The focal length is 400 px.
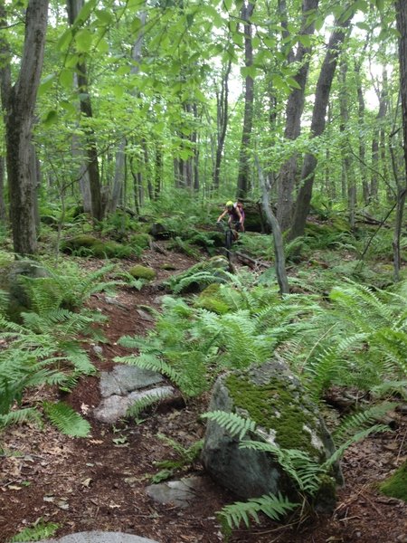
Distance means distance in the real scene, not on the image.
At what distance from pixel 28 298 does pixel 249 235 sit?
367 inches

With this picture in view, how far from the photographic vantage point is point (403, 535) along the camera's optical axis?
2.01 m

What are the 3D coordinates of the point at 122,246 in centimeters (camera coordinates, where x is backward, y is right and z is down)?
(-1053, -213, -65)

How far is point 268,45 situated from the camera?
2.66 metres

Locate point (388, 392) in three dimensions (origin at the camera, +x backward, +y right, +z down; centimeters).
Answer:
(-374, 173, 113)

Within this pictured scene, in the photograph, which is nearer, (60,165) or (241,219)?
(60,165)

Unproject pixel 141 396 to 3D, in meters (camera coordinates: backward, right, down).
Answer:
(-4.28, -0.66, 1.34)

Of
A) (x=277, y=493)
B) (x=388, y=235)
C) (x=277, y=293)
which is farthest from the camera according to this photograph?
(x=388, y=235)

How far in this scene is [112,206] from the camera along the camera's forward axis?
13086 mm

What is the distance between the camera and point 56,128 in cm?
762

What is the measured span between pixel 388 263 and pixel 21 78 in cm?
935

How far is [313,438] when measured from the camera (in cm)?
273

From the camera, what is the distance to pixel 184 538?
2.46 metres

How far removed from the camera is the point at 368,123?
8.24 m

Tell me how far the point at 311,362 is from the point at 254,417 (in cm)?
126

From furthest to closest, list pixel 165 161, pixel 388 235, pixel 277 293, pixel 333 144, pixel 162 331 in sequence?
pixel 165 161
pixel 388 235
pixel 333 144
pixel 277 293
pixel 162 331

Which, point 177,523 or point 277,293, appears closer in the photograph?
point 177,523

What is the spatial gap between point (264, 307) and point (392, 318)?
5.49 feet

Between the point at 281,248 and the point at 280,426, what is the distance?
3524mm

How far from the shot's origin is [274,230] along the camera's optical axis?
19.5 ft

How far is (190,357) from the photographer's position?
4.20m

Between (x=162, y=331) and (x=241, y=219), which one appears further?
(x=241, y=219)

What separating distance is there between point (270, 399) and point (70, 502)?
1580 millimetres
